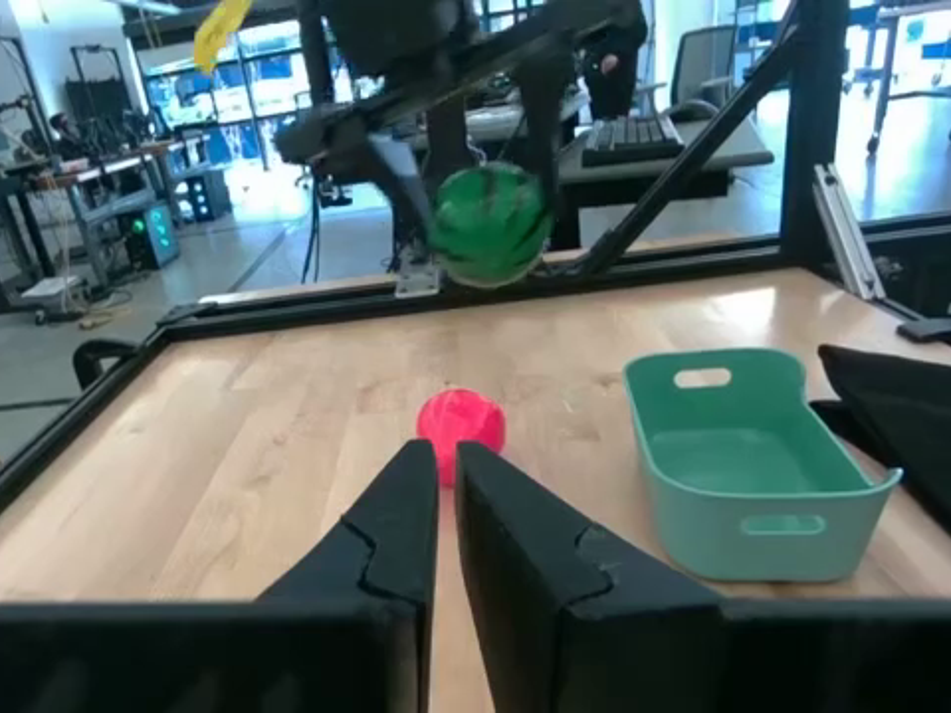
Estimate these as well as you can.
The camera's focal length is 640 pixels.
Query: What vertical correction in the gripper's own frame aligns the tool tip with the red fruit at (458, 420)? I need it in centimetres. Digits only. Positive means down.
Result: 12.2
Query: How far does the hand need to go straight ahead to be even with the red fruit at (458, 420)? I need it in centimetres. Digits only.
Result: 28.2
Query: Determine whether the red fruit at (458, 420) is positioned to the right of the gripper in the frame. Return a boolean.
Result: True
